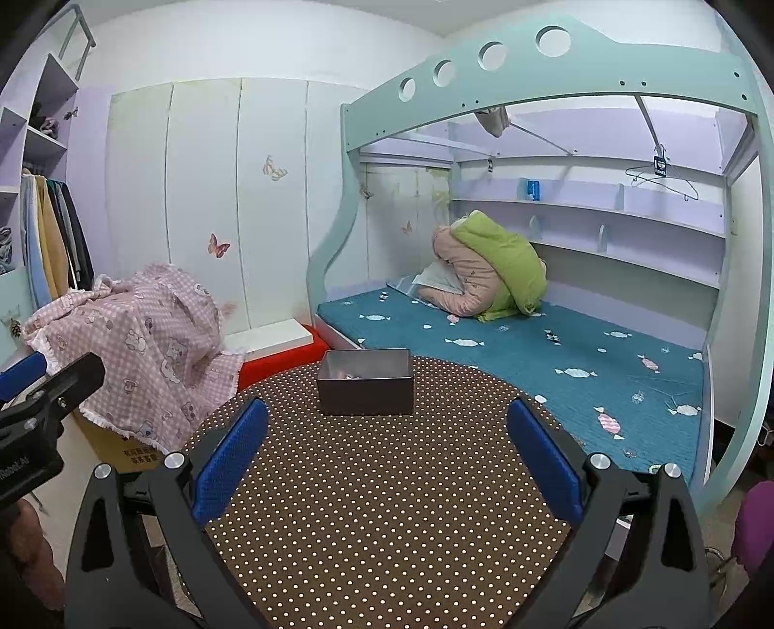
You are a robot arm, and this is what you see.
Q1. Range to the tin located at <365, 381>?
a. 41.6 cm b. 23.0 cm
A1. a. 41.6 cm

Q2. I need to know which of the bed located at <532, 349> and the dotted bench located at <387, 507> is farther from the camera.
a. the bed b. the dotted bench
A2. a. the bed

Q3. Could you tell me the width of the tin located at <365, 381>?
a. 5.0 cm b. 3.0 cm c. 14.0 cm d. 8.4 cm
A3. c. 14.0 cm

